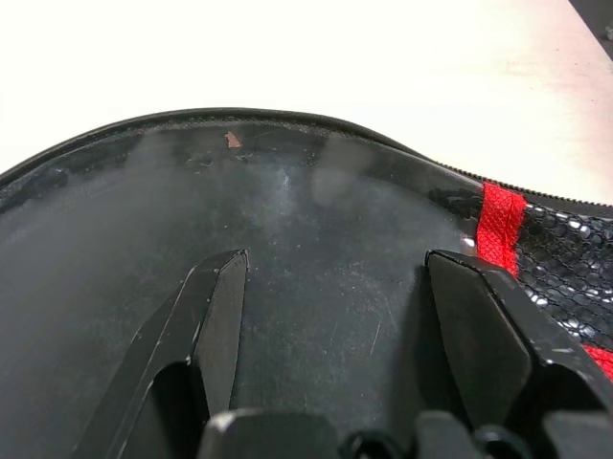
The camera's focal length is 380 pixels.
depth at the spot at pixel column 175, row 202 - 0.125 meters
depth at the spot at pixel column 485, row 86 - 0.184 meters
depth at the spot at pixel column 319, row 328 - 0.099 meters
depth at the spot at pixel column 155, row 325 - 0.066 meters
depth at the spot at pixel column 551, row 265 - 0.101 meters
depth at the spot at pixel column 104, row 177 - 0.131 meters
